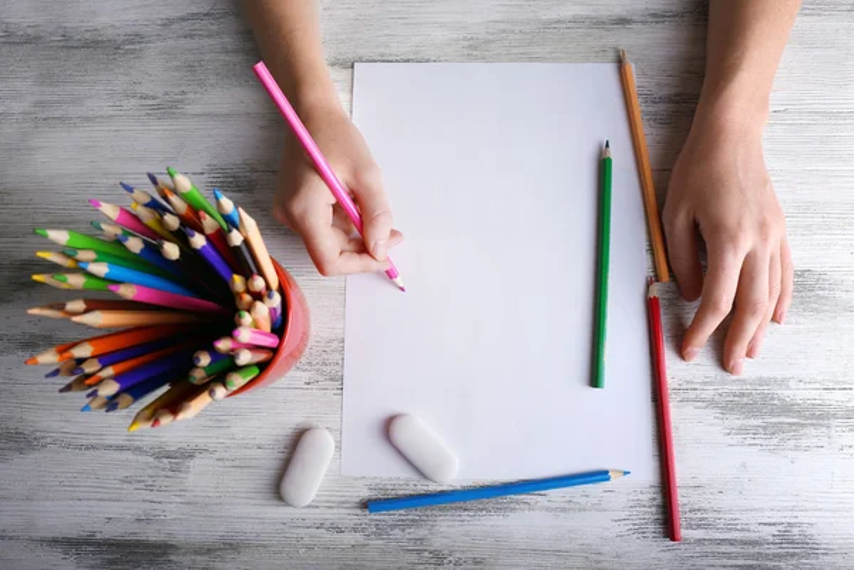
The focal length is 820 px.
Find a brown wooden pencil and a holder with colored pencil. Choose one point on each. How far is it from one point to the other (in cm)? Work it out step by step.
Brown wooden pencil: pixel (645, 167), depth: about 60.1 cm
Holder with colored pencil: pixel (171, 305), depth: about 46.7 cm
Gap across the image: about 32.2 cm
Depth gap = 60.1 - 46.7 = 13.4 cm
Distance = sqrt(gap across the image^2 + depth gap^2) = sqrt(32.2^2 + 13.4^2) = 34.9 cm
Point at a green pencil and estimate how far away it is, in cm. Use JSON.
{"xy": [604, 272], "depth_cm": 59.0}
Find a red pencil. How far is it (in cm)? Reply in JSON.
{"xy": [663, 406], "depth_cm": 57.6}
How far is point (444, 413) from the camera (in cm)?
58.7
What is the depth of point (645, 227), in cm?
60.0
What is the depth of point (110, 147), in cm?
63.3
